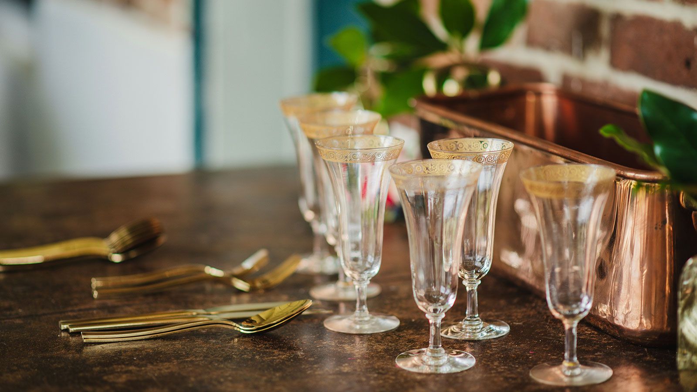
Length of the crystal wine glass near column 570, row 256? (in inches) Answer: About 6.4 inches.
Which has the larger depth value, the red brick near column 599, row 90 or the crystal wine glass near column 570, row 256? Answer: the red brick
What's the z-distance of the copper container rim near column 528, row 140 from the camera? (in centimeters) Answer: Estimated at 102.7 centimeters.
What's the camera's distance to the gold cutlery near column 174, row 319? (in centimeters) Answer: 99.9 centimeters from the camera.
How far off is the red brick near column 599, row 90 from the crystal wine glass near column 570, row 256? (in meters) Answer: Looks like 0.475 meters.
